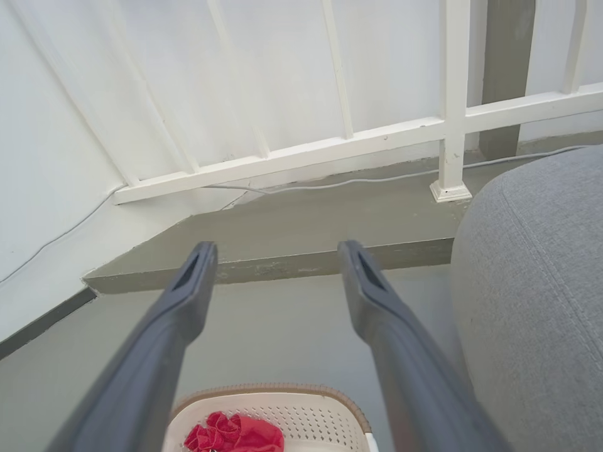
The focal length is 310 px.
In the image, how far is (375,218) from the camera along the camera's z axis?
2.400ft

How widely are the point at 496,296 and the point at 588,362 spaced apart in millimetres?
101

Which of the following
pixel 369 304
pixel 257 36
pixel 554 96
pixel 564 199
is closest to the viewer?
pixel 369 304

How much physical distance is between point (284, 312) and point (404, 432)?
2.063ft

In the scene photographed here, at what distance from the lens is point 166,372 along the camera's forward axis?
0.066 meters

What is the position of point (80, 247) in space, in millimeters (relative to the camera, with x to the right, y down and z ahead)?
(-631, 61, 803)

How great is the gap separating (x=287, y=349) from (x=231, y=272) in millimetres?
248

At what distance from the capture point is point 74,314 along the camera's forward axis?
0.833 m

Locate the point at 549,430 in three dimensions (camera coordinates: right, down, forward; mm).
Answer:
(165, 137, 213)

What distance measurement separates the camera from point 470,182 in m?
0.744

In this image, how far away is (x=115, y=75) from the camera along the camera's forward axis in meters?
0.714

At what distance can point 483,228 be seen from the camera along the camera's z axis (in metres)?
0.343

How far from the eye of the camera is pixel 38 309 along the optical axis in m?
0.786

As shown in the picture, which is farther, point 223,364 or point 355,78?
point 355,78

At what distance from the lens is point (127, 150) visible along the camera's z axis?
792 millimetres

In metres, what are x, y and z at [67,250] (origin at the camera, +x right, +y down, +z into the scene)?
(-0.656, 0.069, 0.784)

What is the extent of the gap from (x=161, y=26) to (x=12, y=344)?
98.3 cm

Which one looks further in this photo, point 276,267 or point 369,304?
point 276,267

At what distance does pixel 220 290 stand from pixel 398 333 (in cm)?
74.1

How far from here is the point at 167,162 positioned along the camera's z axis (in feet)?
2.882

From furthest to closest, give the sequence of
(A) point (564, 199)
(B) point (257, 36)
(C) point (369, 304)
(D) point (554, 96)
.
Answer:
(B) point (257, 36), (D) point (554, 96), (A) point (564, 199), (C) point (369, 304)

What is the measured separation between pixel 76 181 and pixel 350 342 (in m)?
0.778
